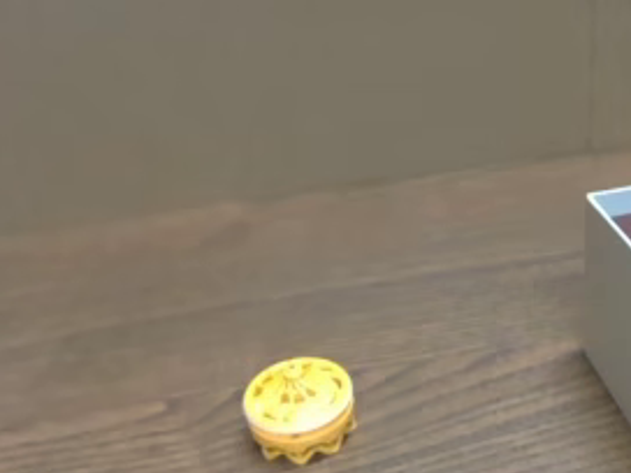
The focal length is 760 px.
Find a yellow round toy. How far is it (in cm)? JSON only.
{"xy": [300, 395], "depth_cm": 34.8}
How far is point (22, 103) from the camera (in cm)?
53.8
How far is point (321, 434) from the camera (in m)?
0.336
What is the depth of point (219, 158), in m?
0.582
